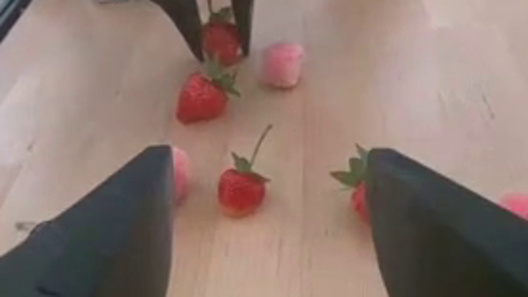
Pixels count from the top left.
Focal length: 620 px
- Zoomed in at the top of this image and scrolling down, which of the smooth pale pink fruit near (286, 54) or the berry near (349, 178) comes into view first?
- The smooth pale pink fruit.
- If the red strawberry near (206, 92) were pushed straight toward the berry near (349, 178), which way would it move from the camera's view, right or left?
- Right.
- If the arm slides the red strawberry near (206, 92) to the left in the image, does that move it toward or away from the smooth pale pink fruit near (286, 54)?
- Away from.
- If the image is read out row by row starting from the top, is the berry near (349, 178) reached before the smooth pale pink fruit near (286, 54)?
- No.
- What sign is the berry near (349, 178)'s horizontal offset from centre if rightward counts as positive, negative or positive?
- Positive.
